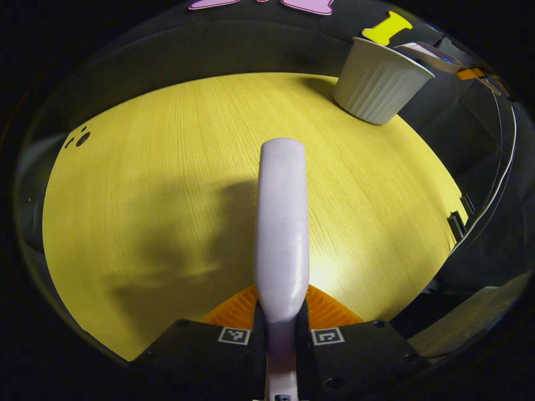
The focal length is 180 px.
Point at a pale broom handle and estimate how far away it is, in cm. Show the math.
Location: (282, 223)
Edges: (254, 269), (309, 269)
Apparent size = 309 - 254 = 55 px
True size ≈ 3.6 cm
Distance = focal length · true size / apparent size = 180 · 3.6 / 55 = 11.8 cm
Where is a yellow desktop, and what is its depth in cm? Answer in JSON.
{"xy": [156, 184], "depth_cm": 18.3}
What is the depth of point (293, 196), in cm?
12.2
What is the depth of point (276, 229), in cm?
11.4
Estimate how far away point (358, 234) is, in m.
0.202
